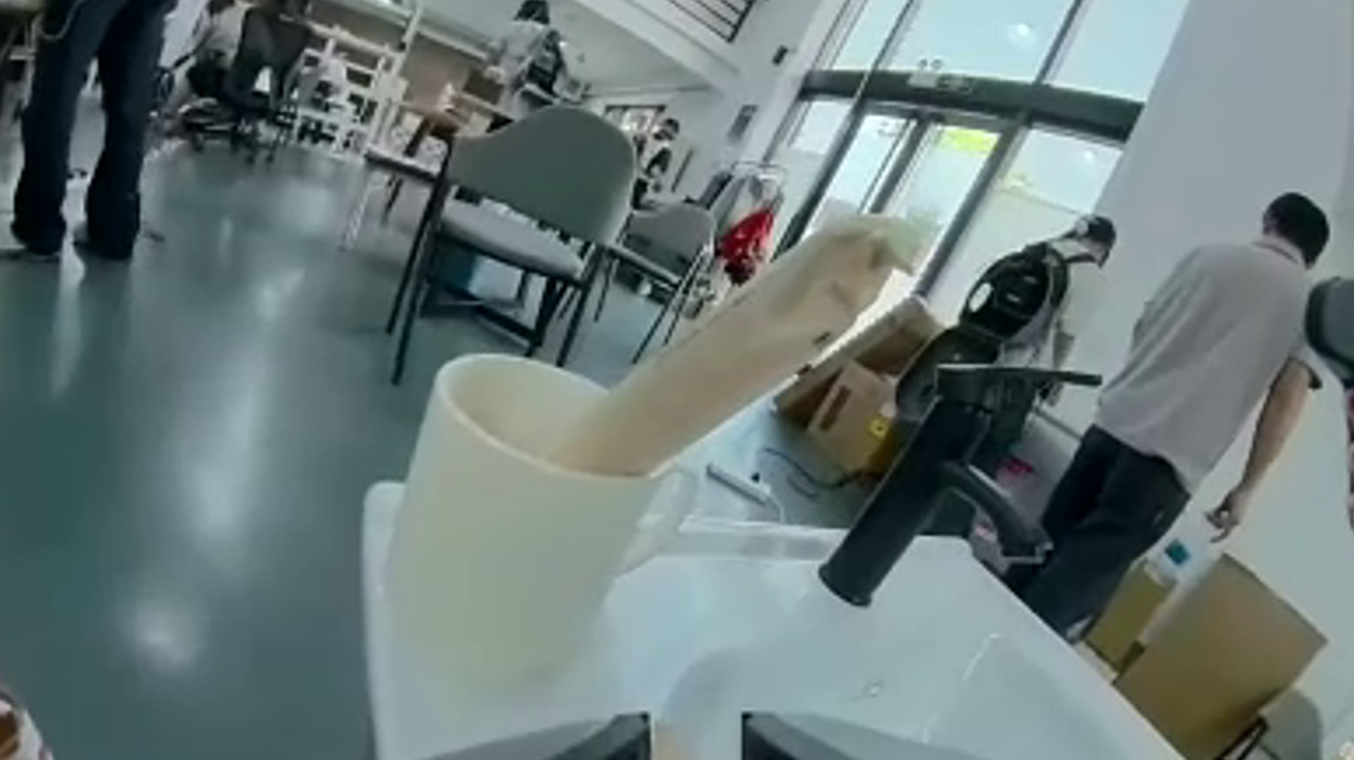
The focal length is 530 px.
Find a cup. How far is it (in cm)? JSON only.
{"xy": [505, 558], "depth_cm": 15.2}
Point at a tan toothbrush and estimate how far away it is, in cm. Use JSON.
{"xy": [830, 278], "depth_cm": 12.2}
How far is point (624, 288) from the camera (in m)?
4.06
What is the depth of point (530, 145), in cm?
105.0
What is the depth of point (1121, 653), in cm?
187.1
